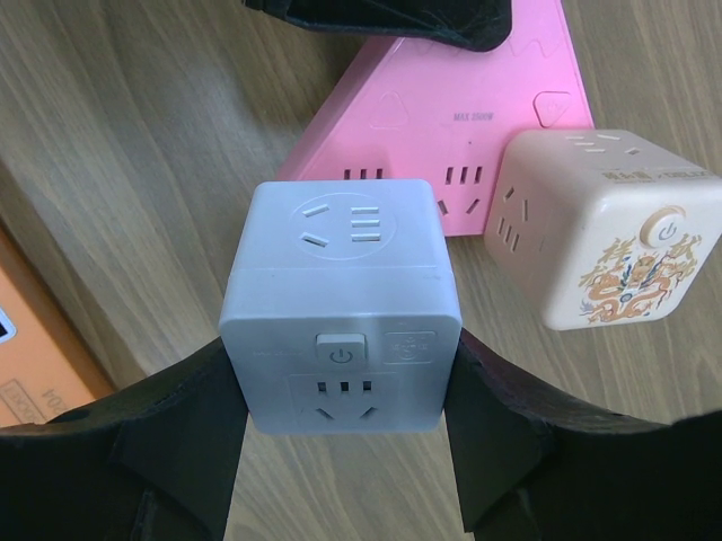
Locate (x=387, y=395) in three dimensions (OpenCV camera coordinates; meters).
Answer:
(0.007, 0.034, 0.124)

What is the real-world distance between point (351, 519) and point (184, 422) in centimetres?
18.2

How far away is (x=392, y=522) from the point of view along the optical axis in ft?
0.795

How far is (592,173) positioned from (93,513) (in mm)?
147

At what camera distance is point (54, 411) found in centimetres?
17.0

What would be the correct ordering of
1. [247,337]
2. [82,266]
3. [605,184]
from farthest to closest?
[82,266]
[605,184]
[247,337]

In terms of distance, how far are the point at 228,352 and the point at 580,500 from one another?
8.4 centimetres

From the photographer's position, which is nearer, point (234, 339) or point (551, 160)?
point (234, 339)

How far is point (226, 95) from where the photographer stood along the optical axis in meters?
0.194

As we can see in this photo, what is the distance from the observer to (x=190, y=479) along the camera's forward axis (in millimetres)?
91

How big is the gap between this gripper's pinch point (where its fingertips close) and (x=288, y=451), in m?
0.109

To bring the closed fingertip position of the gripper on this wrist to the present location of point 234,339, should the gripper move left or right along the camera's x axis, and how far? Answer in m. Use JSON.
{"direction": "left", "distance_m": 0.026}

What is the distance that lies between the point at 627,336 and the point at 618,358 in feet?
0.046

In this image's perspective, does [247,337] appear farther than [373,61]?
No

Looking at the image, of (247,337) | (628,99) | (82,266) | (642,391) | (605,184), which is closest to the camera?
(247,337)

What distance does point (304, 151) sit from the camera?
0.575 feet

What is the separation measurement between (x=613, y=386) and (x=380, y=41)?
22.6cm

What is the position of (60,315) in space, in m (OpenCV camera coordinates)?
(-0.133, 0.018, 0.193)

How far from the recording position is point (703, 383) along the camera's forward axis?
26.9 cm

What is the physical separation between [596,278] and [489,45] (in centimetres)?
8.3

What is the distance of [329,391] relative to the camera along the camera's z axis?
0.400ft

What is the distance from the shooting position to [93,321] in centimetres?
19.8

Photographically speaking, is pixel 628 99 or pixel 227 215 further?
pixel 628 99

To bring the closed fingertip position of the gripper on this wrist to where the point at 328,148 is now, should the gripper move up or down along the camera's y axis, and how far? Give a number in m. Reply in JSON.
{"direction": "up", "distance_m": 0.065}

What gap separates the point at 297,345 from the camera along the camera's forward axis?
109 mm

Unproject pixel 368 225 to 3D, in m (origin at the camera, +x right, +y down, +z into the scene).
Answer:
(0.001, -0.013, 0.125)

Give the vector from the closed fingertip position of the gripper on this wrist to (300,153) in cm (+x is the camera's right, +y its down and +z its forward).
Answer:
(-2.0, -6.7, 2.8)
